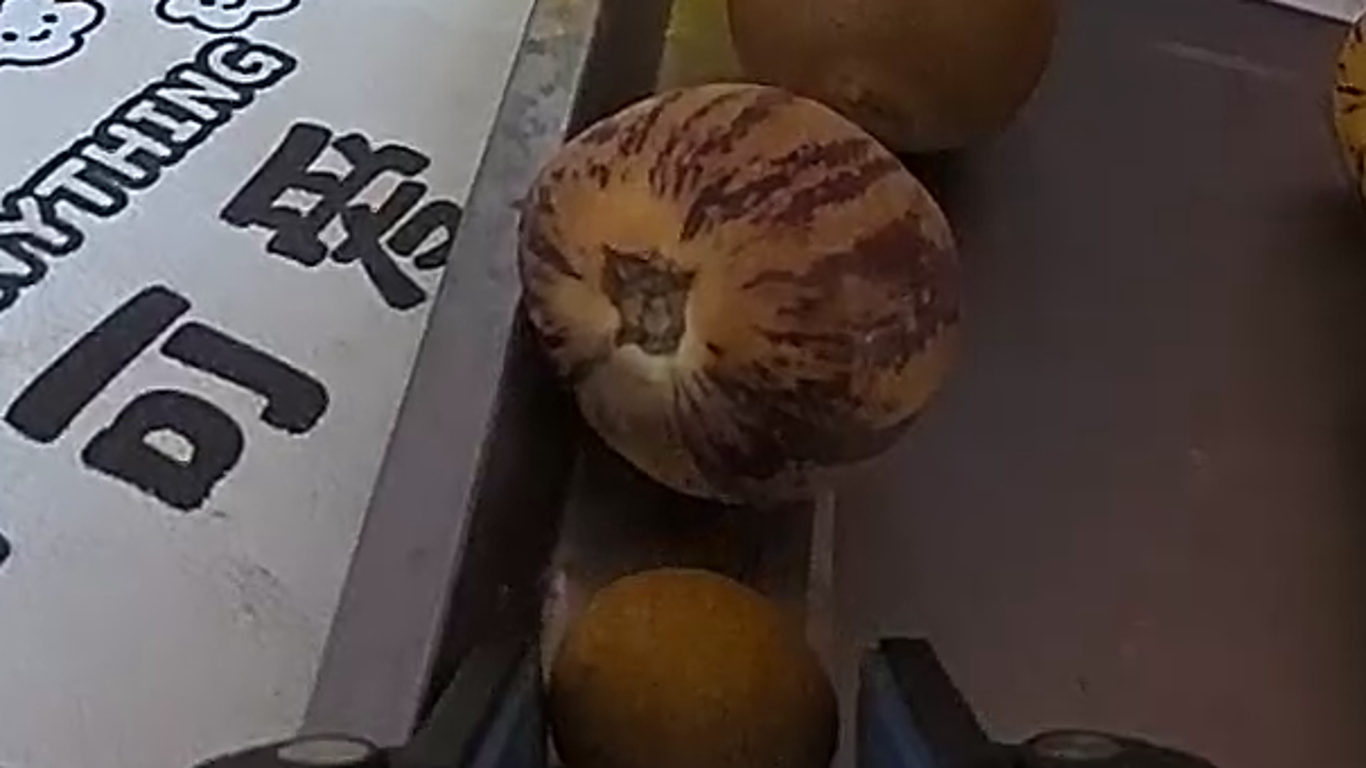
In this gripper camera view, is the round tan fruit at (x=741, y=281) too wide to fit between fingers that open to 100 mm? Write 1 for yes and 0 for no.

0

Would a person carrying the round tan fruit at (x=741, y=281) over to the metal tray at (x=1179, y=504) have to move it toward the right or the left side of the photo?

right

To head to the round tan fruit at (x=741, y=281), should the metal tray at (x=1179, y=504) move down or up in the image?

up

